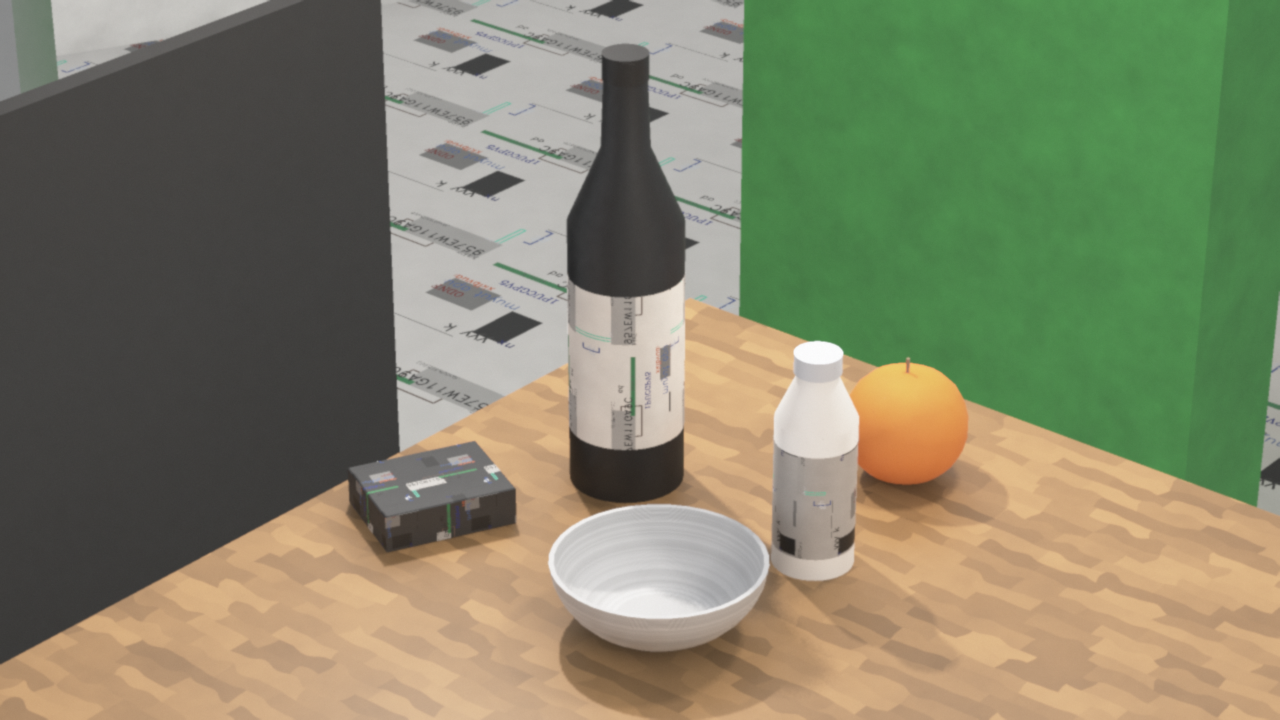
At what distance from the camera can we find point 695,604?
190.7 centimetres

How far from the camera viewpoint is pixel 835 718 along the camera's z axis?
1803 mm

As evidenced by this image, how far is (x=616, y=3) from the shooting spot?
521.6cm

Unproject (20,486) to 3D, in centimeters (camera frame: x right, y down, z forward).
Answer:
(-45.6, 9.3, 227.7)

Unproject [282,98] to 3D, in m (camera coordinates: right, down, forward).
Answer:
(-0.274, -0.200, 2.367)

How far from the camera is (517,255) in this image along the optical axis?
4.339m

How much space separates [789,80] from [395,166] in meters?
1.359

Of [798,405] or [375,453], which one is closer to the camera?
[798,405]

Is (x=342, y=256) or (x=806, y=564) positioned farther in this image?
(x=342, y=256)

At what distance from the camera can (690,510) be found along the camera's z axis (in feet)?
6.326

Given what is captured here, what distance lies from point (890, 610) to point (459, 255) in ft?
8.148

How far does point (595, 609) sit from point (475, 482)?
0.655ft

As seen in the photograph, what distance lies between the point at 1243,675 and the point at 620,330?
44.3cm

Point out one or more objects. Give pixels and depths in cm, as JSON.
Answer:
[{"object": "bottle", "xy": [626, 303], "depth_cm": 195.8}]

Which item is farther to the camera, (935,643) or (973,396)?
(973,396)

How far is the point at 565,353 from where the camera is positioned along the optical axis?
13.362ft

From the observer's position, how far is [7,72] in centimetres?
303.5

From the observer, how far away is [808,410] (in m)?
1.892
